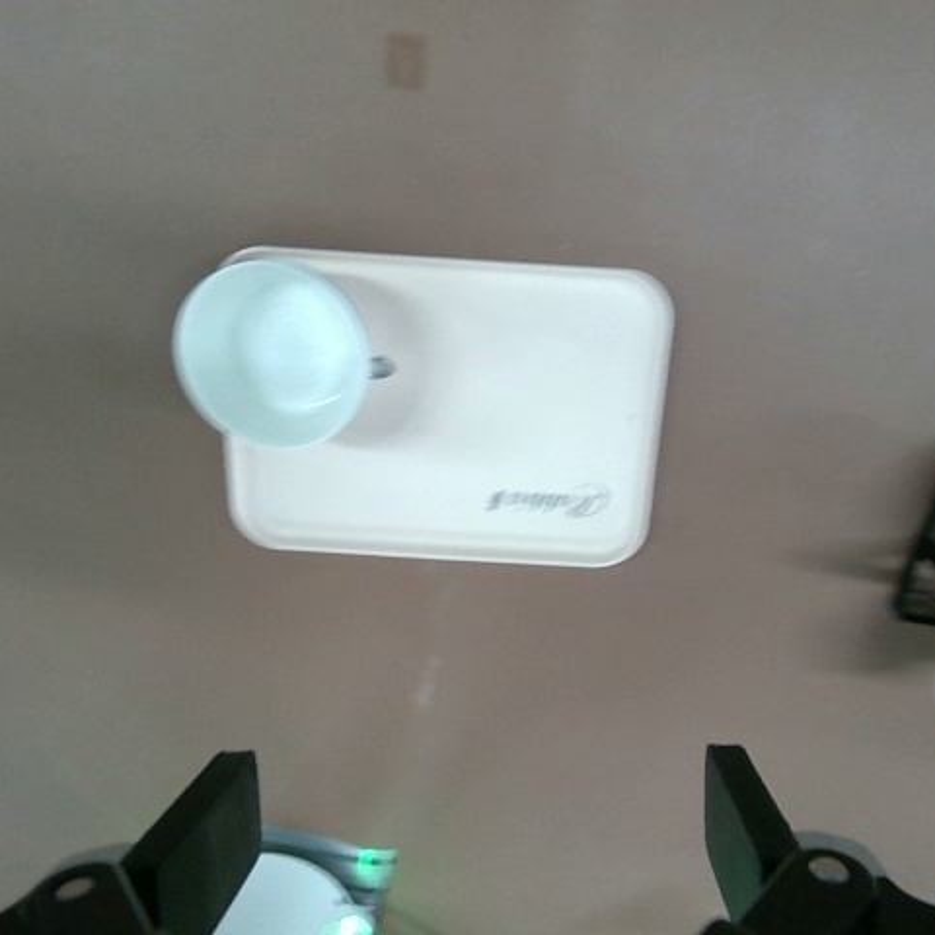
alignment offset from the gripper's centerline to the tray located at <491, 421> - left: 2.0 centimetres, up: 6.8 centimetres
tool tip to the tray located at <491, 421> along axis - 38.2 centimetres
